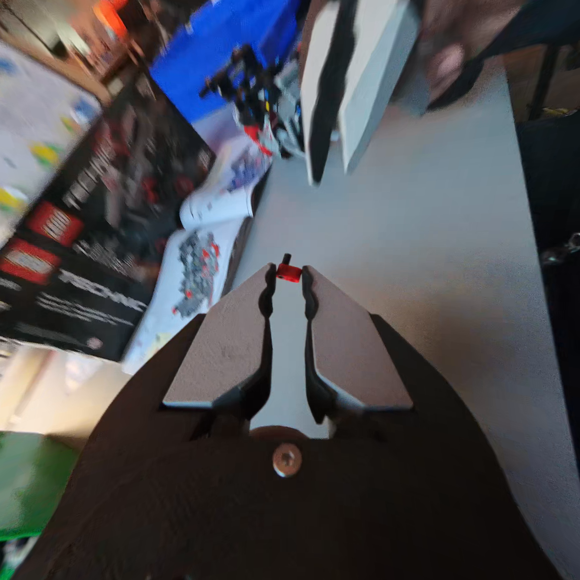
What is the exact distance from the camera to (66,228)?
0.242 m

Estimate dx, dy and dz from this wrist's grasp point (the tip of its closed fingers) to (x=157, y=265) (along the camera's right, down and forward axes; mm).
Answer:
(-175, -17, 169)

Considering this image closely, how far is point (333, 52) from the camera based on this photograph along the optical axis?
0.139 m

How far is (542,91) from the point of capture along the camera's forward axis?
69.9cm

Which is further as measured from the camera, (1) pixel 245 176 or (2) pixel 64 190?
(1) pixel 245 176

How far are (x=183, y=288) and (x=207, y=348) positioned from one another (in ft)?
0.735

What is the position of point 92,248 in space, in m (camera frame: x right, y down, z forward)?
(-0.211, -0.044, 0.260)

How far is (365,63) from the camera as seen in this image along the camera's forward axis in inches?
4.39

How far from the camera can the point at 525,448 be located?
10.9 cm

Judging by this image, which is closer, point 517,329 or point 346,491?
point 346,491

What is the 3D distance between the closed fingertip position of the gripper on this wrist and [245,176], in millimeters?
228

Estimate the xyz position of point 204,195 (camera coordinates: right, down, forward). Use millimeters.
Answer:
(-119, -130, 336)

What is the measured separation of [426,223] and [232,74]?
0.915 ft

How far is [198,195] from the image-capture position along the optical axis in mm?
344

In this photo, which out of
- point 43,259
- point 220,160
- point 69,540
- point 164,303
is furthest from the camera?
point 220,160

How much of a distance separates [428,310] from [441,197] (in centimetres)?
9.1

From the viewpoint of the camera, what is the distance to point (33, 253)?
223mm

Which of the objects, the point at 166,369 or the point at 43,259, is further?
the point at 43,259

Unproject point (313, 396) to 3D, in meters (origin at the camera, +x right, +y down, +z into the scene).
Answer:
(0.007, 0.033, 0.076)

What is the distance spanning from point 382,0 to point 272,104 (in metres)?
0.144

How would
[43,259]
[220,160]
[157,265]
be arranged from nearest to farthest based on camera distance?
1. [43,259]
2. [157,265]
3. [220,160]

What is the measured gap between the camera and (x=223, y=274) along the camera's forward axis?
9.93 inches

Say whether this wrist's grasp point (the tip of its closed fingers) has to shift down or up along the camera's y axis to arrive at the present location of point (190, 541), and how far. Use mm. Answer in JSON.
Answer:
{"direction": "down", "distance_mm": 56}

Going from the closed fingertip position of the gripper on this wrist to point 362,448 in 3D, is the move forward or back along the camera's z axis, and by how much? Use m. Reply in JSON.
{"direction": "back", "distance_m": 0.101}

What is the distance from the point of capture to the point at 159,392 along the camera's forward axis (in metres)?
0.067

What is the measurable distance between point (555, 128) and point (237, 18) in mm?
641

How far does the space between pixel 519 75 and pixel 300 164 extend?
1.378 m
